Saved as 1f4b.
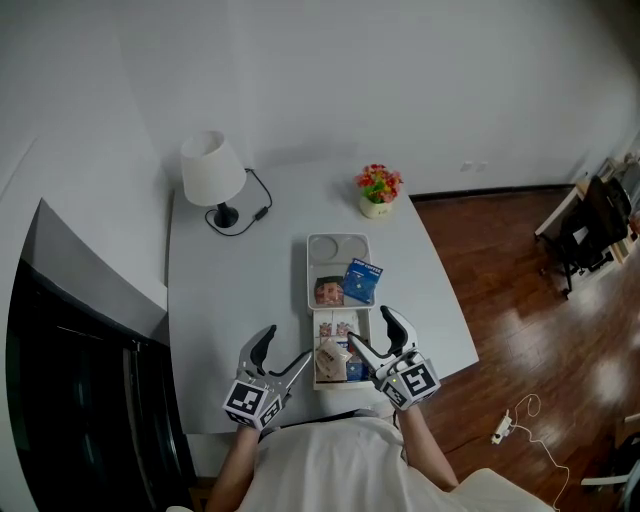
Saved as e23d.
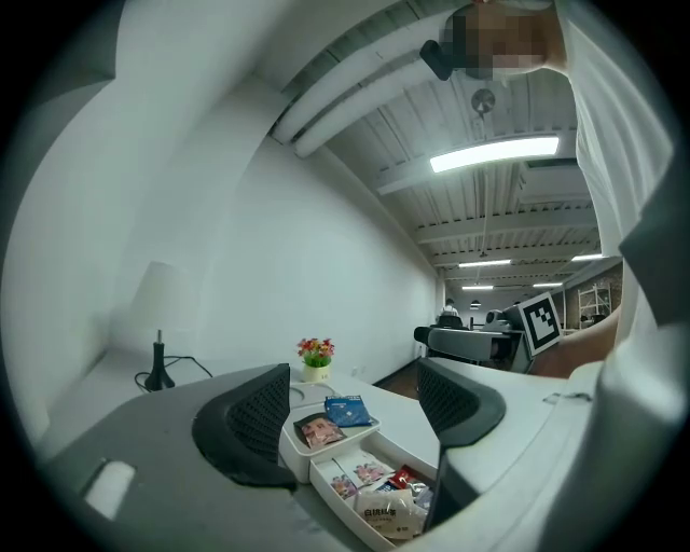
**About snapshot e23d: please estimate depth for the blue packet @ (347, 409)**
That's 327 millimeters.

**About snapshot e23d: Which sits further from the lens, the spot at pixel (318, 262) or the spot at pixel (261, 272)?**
Farther: the spot at pixel (318, 262)

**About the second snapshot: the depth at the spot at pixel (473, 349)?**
The camera is 150 millimeters from the spot at pixel (473, 349).

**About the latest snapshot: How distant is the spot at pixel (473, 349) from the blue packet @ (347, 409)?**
Approximately 332 millimeters.

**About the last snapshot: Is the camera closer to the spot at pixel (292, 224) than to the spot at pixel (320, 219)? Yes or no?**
yes

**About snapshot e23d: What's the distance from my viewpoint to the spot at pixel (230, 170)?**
685 millimeters, roughly.

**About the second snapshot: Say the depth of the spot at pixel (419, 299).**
I'd say 3178 millimeters.

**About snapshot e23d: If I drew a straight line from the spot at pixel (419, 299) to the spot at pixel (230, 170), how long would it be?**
Somewhere around 3443 millimeters.

